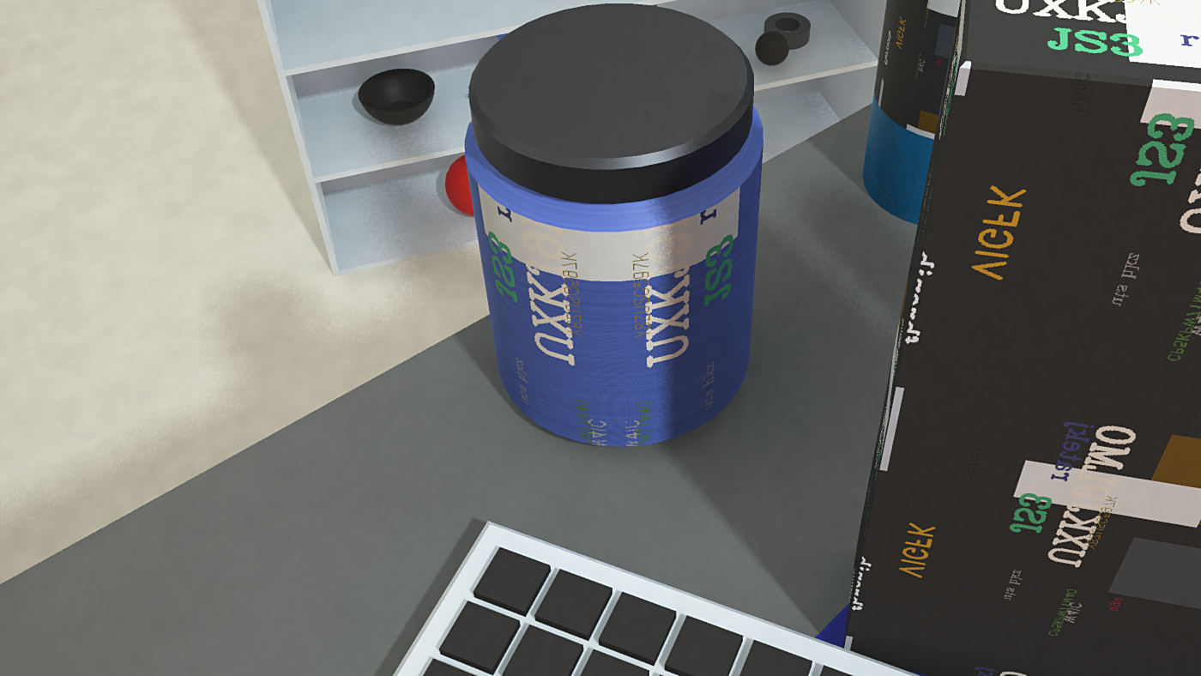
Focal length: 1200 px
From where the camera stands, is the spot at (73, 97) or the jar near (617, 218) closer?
The jar near (617, 218).
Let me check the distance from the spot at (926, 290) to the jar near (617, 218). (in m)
0.106m.
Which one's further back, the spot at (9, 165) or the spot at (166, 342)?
The spot at (9, 165).
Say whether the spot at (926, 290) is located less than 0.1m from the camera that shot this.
No.
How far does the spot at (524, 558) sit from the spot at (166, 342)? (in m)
1.205m.
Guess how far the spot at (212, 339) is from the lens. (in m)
1.434m.
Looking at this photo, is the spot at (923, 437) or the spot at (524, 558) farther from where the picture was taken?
The spot at (524, 558).
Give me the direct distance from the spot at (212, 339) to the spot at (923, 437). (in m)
1.292m.
